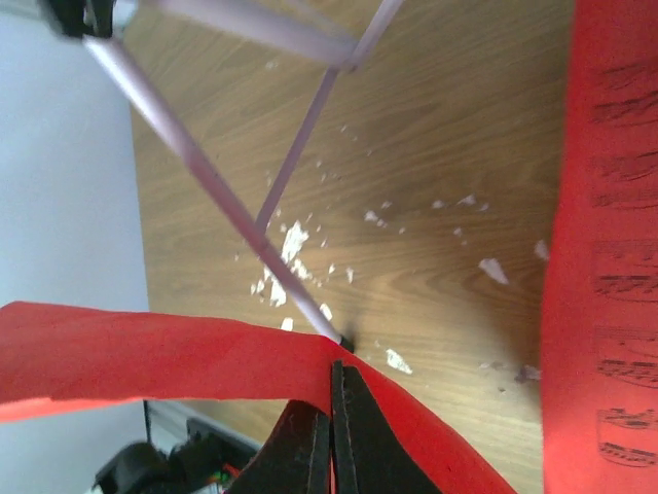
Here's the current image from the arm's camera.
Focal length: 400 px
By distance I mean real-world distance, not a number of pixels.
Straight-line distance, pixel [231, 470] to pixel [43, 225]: fifty-four centimetres.
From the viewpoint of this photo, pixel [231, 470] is fifty-five centimetres away.
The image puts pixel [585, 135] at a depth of twenty-two centimetres.
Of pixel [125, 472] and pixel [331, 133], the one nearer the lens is pixel [331, 133].
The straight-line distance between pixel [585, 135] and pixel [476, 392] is eighteen centimetres.
